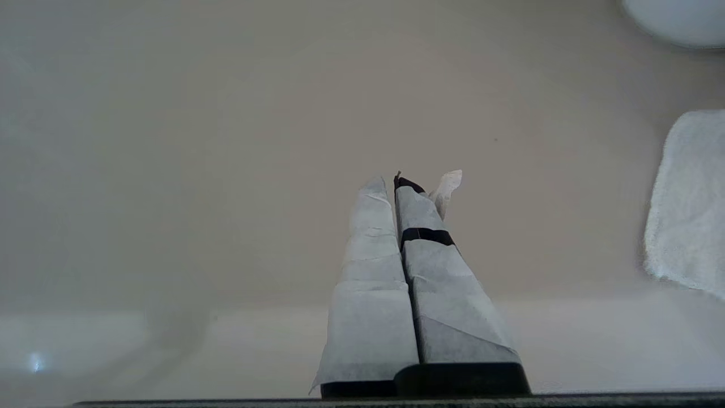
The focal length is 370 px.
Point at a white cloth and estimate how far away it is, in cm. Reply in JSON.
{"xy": [687, 204], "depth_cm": 25.5}
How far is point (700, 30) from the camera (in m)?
0.26
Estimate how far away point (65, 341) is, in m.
0.24
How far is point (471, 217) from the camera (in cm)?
25.9
